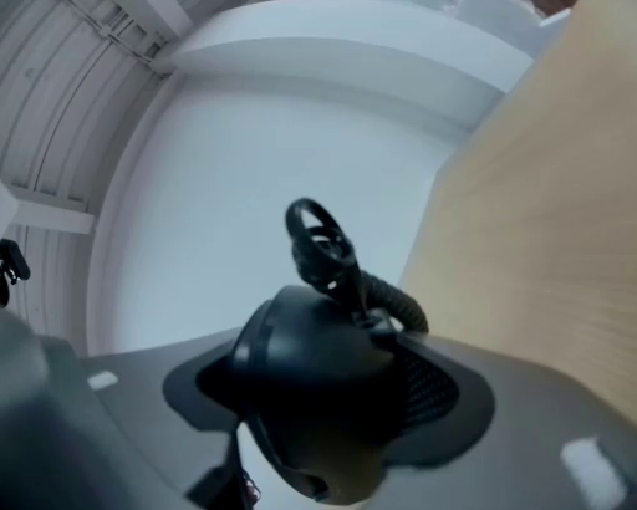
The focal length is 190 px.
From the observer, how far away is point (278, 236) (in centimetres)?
71.5

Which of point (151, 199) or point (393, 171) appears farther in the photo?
point (151, 199)

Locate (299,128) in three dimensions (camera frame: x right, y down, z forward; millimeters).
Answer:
(-86, -542, 708)

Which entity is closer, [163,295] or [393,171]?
[393,171]

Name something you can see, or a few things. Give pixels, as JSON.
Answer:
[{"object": "handset", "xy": [317, 392]}, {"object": "coiled cord", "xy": [387, 292]}]

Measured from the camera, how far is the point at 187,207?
791 millimetres

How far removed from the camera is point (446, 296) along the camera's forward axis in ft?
0.994

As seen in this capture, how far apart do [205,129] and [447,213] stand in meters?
1.149

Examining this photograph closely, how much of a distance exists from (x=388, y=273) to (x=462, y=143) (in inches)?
25.09

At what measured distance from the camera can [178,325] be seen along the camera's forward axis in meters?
0.795

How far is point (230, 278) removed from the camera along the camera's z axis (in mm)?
746

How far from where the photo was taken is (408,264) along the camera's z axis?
600 millimetres

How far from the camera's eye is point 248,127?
0.749 meters

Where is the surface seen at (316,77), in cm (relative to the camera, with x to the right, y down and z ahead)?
(-1.5, -83.5, 67.7)

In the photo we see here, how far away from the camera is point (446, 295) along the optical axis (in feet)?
0.999

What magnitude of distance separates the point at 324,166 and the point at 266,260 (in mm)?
435

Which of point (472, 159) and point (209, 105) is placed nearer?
point (472, 159)

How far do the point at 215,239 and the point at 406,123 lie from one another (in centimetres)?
95.0
